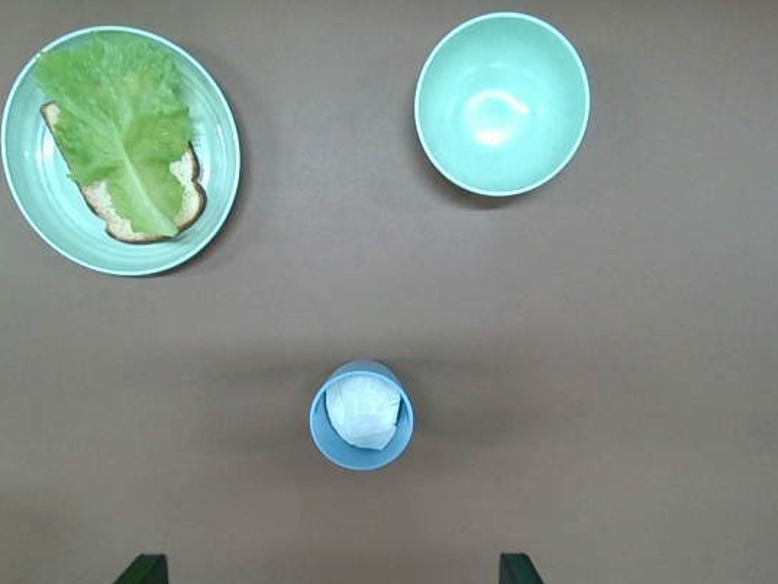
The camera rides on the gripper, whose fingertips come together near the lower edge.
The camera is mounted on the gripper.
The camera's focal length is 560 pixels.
Question: By how much should the gripper move forward to bring its tips level with the green bowl at (503, 83)? Measure in cm.
Answer: Approximately 32.0 cm.

Question: Move the jaws to point at the green bowl at (503, 83): how far each way? Measure in cm.
Answer: Right: 11.9 cm and up: 25.9 cm.

Question: For this image, determine the depth of the blue cup. Measure in cm.
Answer: Approximately 46.2 cm.

